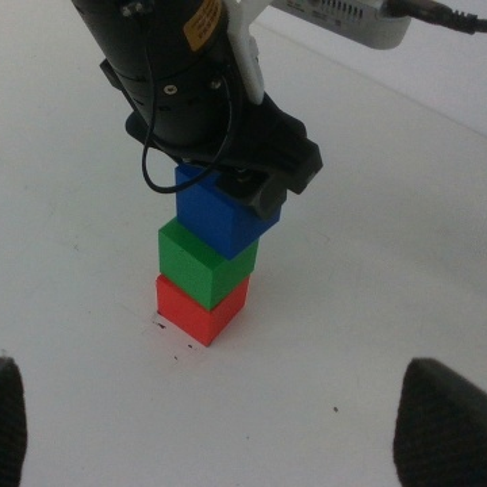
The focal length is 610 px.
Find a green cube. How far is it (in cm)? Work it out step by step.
Location: (206, 275)
Opposite edges: (159, 255), (244, 278)
Span in the image = √((244 − 159)² + (278 − 255)²) = 88 px
True span ≈ 6.2 cm
Distance from the camera = focal length × true span ÷ span in the image = 610 × 6.2 ÷ 88 = 43.0 cm
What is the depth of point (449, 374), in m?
0.109
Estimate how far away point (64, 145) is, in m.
0.594
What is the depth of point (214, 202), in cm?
35.5
